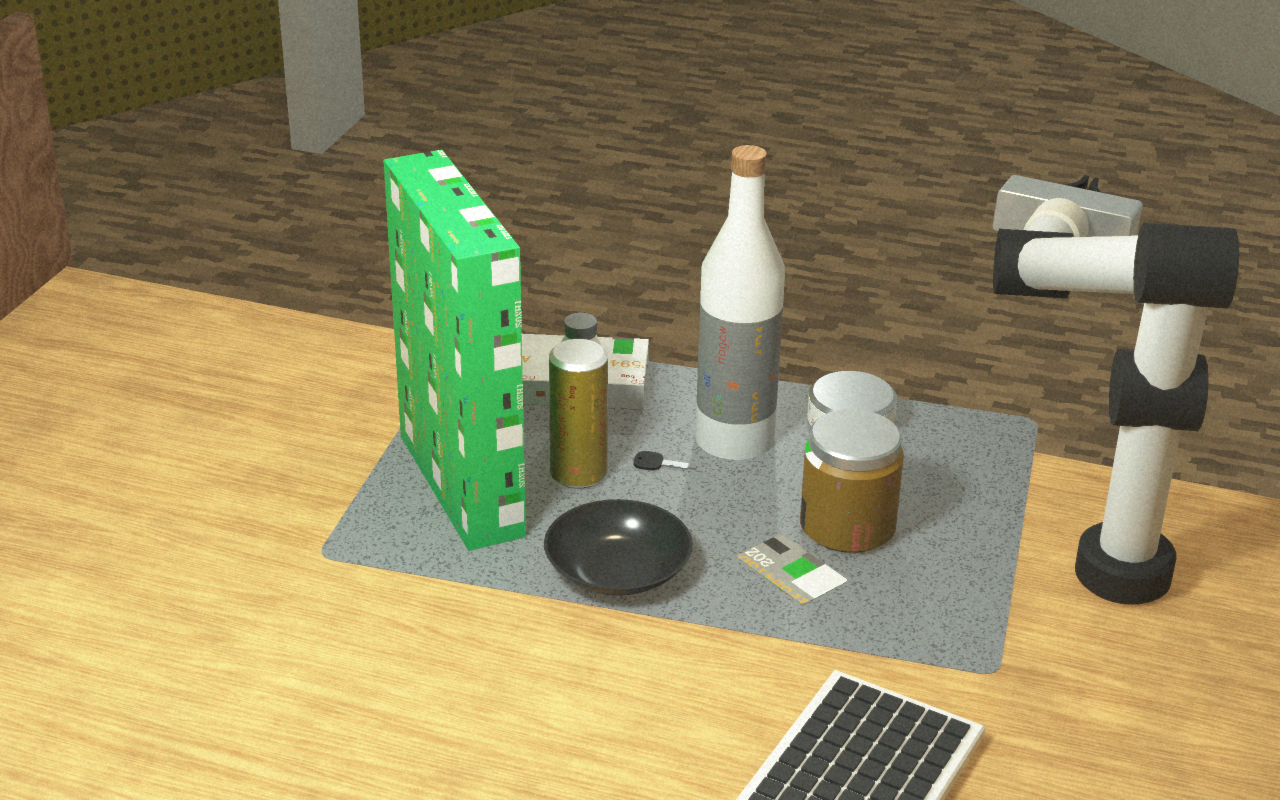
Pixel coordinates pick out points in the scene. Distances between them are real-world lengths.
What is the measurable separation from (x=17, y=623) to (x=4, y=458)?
0.252 m

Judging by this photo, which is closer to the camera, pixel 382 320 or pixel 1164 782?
pixel 1164 782

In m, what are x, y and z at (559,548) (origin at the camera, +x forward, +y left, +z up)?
(1.700, 0.070, -0.129)

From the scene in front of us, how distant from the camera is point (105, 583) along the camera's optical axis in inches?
65.99

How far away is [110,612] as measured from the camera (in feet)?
5.392

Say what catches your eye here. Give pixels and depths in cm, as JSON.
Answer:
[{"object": "bottle", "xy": [740, 322], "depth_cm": 176.4}, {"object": "key", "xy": [657, 461], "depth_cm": 183.7}]

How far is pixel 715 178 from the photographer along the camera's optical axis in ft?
14.570

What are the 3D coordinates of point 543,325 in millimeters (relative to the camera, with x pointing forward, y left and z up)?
(3882, 191, 148)

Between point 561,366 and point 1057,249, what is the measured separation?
0.454 m

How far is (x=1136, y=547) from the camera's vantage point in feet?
5.435

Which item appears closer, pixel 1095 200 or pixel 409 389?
pixel 409 389

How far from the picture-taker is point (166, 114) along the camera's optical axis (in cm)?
468.4

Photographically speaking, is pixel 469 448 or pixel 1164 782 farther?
pixel 469 448

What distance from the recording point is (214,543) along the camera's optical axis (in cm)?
172.6

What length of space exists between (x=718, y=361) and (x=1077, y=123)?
315.1 cm

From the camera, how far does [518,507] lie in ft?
5.635

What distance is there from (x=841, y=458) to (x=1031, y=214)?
0.438 meters

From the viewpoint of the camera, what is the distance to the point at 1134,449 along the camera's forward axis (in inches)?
63.36
